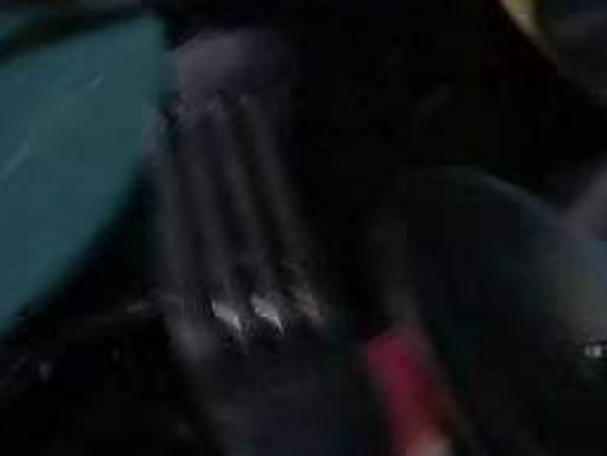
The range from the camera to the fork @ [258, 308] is 12 centimeters.
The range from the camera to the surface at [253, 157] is 14 centimeters.
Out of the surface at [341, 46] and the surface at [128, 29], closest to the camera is the surface at [128, 29].
